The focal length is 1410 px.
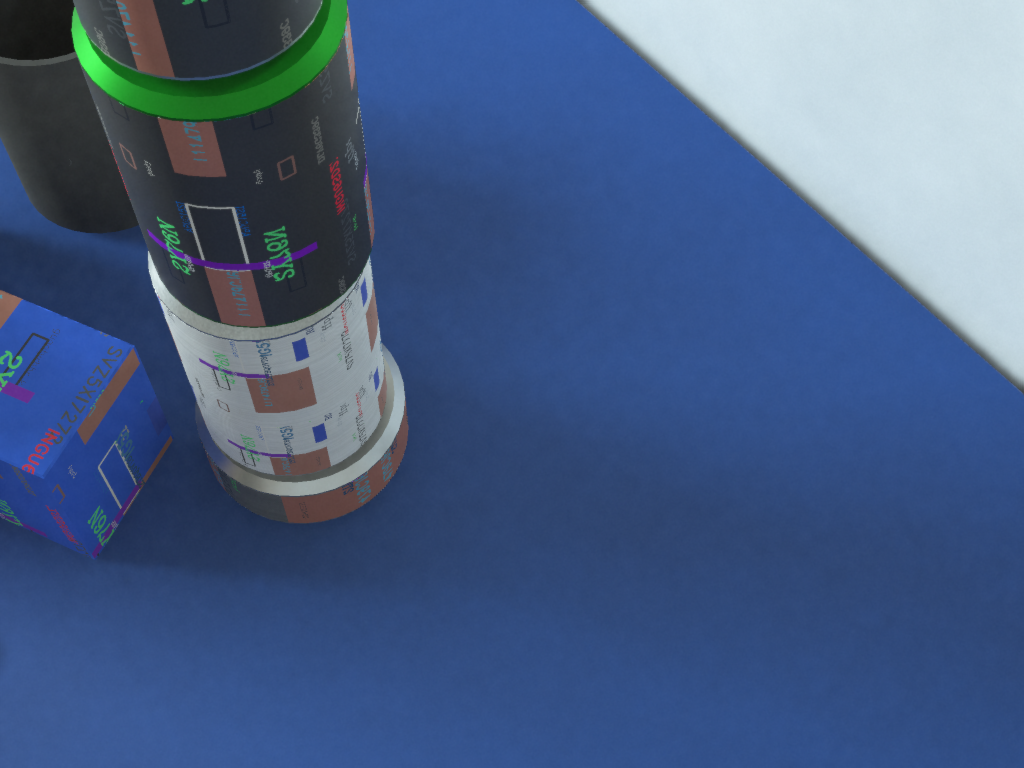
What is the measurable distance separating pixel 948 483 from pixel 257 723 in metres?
0.300

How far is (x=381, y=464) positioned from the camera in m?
0.566

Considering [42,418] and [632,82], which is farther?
[632,82]

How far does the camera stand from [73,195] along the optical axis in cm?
62.6

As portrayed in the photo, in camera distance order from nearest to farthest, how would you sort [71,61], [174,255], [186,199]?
[186,199]
[174,255]
[71,61]

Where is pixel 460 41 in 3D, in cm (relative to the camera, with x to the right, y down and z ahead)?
(-2.6, -17.3, 71.2)

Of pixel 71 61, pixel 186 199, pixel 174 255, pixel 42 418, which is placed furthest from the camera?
pixel 71 61

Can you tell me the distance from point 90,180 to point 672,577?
304 mm

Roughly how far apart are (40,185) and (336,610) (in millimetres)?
236

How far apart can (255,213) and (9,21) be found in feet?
0.937

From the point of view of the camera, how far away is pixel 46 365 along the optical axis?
0.526 meters

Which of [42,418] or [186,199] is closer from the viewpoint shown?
[186,199]

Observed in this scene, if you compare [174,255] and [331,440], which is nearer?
[174,255]

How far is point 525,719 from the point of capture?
1.777 feet

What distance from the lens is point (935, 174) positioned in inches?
23.32

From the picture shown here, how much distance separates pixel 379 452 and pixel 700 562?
0.138m

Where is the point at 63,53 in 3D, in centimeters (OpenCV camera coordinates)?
(-20.8, -15.3, 65.2)

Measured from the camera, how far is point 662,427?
1.984 ft

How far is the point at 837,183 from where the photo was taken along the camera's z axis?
651mm

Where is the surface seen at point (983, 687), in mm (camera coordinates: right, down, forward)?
(184, 119, 550)

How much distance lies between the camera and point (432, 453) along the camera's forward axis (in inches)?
23.51

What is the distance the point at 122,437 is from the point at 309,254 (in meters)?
0.165

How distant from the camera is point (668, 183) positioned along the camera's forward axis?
0.669m
